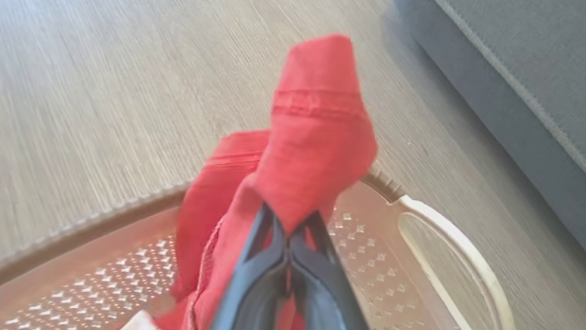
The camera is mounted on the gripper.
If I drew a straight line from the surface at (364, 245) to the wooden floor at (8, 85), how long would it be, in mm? 389 millimeters
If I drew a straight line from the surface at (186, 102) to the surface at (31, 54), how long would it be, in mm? 174 millimeters
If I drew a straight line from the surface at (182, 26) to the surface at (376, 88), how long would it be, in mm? 261 millimeters
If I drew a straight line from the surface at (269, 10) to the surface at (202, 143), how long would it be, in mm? 231 millimeters
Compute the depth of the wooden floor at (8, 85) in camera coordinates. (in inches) 15.0 inches
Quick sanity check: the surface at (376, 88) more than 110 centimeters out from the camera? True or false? false
